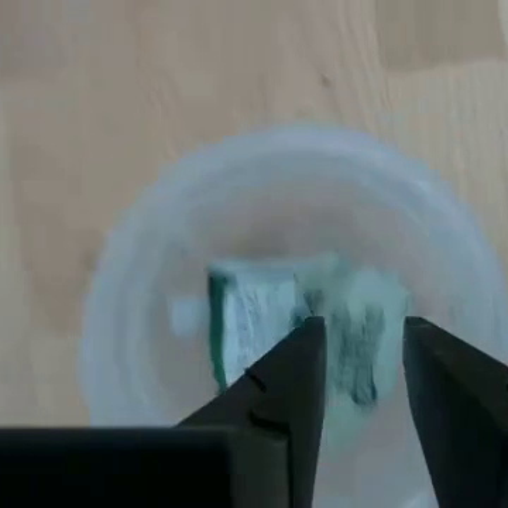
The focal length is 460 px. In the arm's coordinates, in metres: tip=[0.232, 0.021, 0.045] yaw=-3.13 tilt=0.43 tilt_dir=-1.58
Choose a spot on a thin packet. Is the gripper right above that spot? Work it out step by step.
Thin packet: at (352, 353)
Spot straight below the gripper: (350, 320)
Error right in the image: about 0.001 m
Error up in the image: about -0.011 m
Image right, in the arm's axes = (cos(yaw), sin(yaw)) = (cos(-3.13), sin(-3.13)) = (-1.000, -0.012)
Image up, in the arm's axes = (-sin(yaw), cos(yaw)) = (0.012, -1.000)
Move = error right * image right + error up * image up = 0.001 * (-1.000, -0.012) + (-0.011) * (0.012, -1.000) = (-0.001, 0.011) m
New position = tip + move = (0.232, 0.021) + (-0.001, 0.011) = (0.231, 0.032) m
Distance to move = sqrt((-0.001)^2 + 0.011^2) = 0.011 m
Lined up (within 0.02 m)? 0.011 < 0.02, so yes
